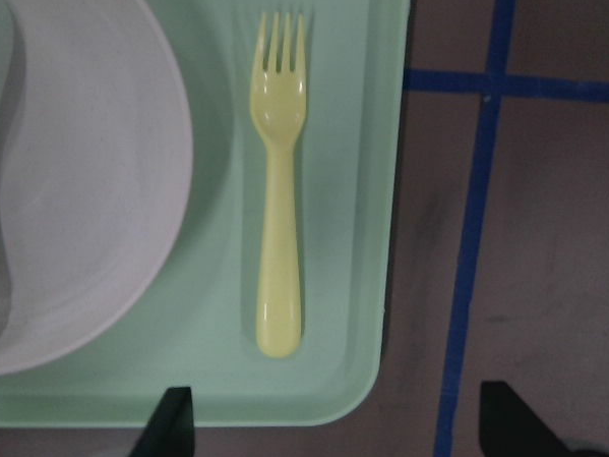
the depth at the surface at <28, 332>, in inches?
8.7
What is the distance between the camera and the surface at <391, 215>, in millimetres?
230
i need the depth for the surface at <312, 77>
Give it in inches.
8.4
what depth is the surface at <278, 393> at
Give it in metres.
0.242
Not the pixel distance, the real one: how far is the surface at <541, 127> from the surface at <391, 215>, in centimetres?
8.4
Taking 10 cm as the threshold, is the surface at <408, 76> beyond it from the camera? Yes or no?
Yes
